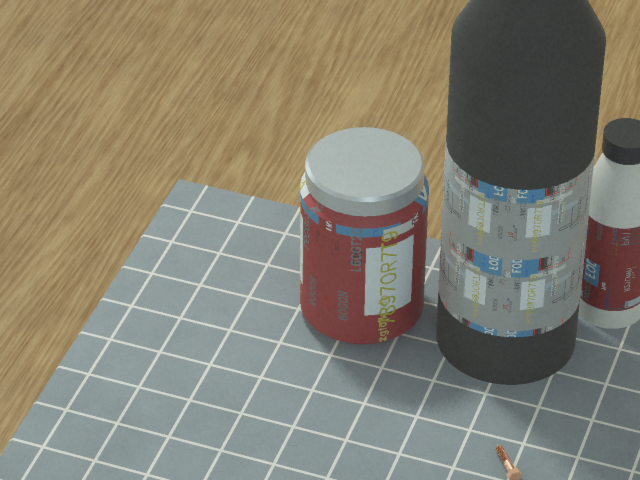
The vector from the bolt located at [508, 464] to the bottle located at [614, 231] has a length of 0.5 feet.
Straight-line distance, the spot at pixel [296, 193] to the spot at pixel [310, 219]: 4.0 feet.
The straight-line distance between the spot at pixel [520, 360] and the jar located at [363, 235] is 0.4 feet.
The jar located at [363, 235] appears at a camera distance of 4.8 feet.
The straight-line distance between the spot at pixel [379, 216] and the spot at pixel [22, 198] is 4.2 feet.
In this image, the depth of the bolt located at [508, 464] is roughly 4.7 feet.
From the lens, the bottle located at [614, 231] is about 4.8 feet away.
